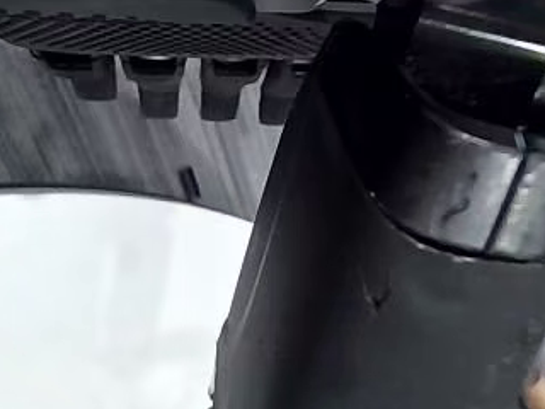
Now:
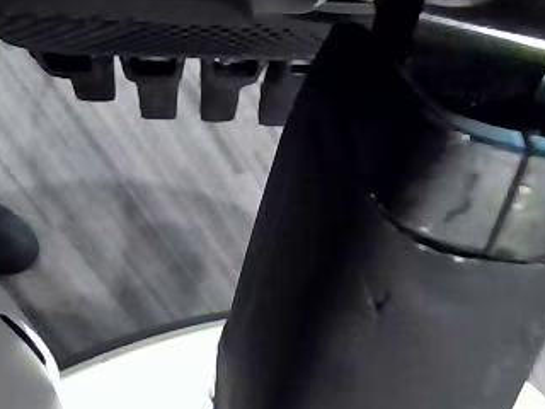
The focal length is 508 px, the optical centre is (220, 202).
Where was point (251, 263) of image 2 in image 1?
on the gripper
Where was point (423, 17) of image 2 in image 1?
on the gripper
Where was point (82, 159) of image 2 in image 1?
hidden
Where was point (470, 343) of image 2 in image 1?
on the gripper
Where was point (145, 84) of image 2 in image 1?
on the gripper
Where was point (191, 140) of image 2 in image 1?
hidden
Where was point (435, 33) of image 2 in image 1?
on the gripper
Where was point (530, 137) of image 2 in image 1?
on the gripper
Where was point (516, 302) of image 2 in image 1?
on the gripper
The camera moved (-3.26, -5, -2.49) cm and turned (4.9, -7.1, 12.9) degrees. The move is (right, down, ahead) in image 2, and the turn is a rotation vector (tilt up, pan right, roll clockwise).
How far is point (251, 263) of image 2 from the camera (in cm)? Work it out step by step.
Match in image 1: it moves with the camera, so can't triangulate
Estimated depth ~ 6.0 cm
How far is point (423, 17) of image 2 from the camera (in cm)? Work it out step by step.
Match in image 1: it moves with the camera, so can't triangulate
Estimated depth ~ 4.7 cm
